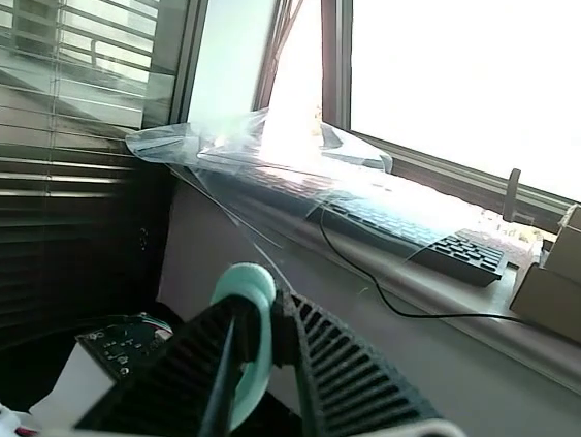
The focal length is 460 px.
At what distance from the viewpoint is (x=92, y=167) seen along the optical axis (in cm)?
70.4

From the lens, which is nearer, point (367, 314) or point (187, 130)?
point (367, 314)

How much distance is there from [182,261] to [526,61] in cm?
66.9

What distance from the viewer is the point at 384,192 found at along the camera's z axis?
0.659 m

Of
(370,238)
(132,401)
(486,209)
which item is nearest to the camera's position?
(132,401)

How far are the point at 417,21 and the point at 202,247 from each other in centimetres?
57.1

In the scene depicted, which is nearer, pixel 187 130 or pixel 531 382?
pixel 531 382

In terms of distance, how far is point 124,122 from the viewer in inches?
27.82

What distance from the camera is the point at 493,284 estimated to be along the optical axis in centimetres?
49.5

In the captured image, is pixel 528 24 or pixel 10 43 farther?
pixel 528 24

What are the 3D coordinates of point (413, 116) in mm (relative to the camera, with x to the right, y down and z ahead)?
(246, -205, 932)

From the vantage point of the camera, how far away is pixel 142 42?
680mm

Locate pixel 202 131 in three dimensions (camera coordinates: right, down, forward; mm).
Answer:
(-130, -128, 696)

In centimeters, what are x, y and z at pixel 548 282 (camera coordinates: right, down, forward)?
(22.7, 5.6, 40.4)

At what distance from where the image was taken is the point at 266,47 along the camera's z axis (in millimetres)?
815

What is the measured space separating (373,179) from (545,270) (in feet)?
1.091

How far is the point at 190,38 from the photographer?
70.6 cm

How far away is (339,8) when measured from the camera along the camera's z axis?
2.842ft

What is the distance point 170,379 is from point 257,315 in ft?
0.122

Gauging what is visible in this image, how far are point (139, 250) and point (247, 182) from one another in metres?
0.302

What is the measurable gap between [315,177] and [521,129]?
1.372 feet

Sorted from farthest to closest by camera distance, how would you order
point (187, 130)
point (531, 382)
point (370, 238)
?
point (187, 130), point (370, 238), point (531, 382)

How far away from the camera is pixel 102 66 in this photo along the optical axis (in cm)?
65.7
